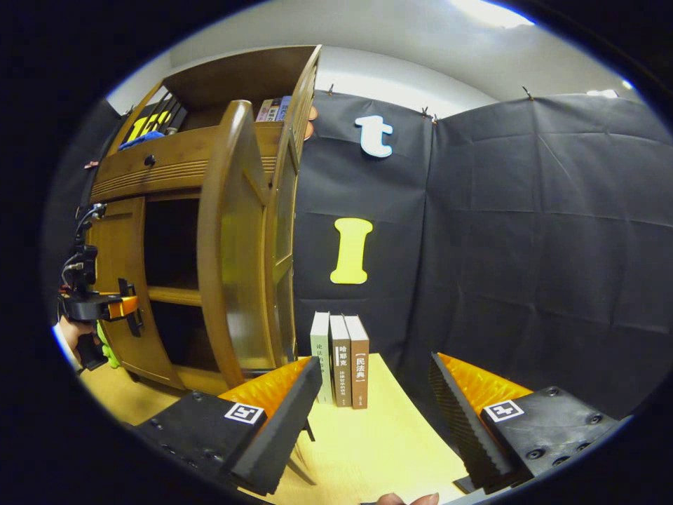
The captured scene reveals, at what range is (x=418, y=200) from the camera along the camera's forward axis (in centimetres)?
104.8

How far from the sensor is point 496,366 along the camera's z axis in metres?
0.61

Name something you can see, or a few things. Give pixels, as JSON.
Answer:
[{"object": "yellow tabletop", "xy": [378, 449]}]

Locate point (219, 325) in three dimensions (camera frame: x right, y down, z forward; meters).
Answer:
(-0.065, 0.043, 0.105)

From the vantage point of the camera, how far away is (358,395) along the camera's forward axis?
0.49 metres

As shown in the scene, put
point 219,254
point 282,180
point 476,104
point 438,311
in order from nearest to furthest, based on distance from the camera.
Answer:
point 219,254 → point 282,180 → point 438,311 → point 476,104

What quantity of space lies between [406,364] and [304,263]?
859 mm

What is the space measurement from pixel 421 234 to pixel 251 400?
111.1 cm

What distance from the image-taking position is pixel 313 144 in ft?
3.03

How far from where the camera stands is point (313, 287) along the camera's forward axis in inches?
38.20

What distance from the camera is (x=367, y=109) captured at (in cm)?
96.6

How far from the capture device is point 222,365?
0.10 meters

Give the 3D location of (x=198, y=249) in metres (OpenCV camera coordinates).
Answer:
(-0.071, -0.002, 0.099)

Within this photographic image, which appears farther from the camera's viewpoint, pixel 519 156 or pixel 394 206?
pixel 394 206

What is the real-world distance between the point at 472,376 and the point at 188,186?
0.48m

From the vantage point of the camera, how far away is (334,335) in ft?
1.61

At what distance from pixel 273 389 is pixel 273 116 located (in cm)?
74.9

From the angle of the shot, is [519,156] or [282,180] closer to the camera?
[282,180]
